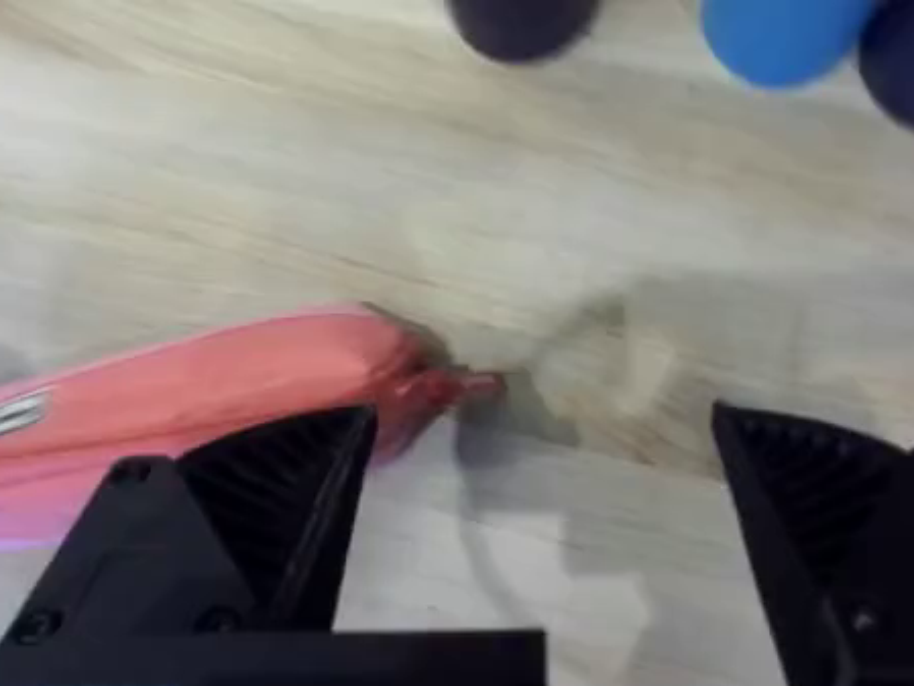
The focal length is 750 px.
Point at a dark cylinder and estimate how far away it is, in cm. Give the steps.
Pixel: (518, 31)
Edge pixels: (461, 31), (583, 31)
Apparent span = 583 - 461 = 122 px
True span ≈ 5.7 cm
Depth = focal length × true span / apparent span = 750 × 5.7 / 122 = 35.0 cm
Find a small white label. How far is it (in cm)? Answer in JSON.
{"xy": [17, 414], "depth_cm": 31.8}
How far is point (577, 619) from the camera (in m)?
0.35
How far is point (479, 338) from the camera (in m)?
0.36
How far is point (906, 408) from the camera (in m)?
0.34
